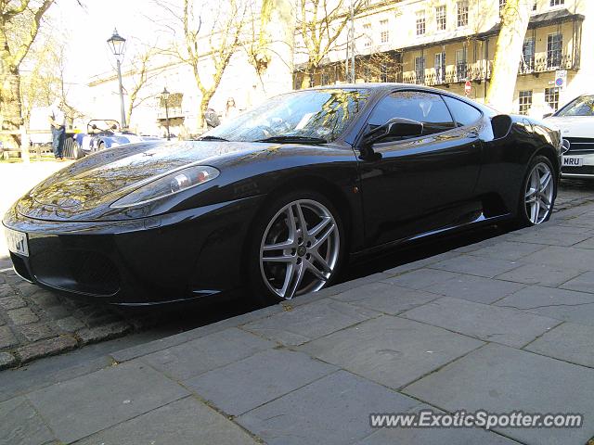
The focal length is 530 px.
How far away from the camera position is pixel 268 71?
35.6ft

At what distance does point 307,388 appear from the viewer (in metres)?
2.00

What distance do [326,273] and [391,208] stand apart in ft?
2.29

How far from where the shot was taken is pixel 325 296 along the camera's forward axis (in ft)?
10.2

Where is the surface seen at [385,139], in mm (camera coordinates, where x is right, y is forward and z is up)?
(632, 3748, 592)

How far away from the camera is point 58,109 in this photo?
57.8 feet

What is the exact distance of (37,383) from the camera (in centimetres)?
235

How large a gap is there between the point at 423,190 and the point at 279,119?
47.1 inches

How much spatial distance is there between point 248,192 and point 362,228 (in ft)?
3.14

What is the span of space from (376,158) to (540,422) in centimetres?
218

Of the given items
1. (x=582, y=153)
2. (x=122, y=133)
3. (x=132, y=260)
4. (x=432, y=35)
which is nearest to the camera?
(x=132, y=260)

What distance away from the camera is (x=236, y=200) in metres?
2.82

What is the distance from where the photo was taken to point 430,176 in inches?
155

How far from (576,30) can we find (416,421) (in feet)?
123

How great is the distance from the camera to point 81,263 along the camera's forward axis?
2713 millimetres

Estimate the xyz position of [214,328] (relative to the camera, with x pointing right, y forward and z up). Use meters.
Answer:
(-0.42, 2.71, -0.55)

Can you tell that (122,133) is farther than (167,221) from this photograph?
Yes

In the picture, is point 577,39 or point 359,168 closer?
point 359,168

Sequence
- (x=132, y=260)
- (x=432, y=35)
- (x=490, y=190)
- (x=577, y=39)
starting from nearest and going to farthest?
(x=132, y=260), (x=490, y=190), (x=577, y=39), (x=432, y=35)

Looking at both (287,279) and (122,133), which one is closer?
(287,279)

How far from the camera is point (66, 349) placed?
8.93 feet

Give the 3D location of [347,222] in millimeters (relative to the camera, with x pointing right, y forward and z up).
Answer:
(330, 3434, 3)

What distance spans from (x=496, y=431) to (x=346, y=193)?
1941 mm
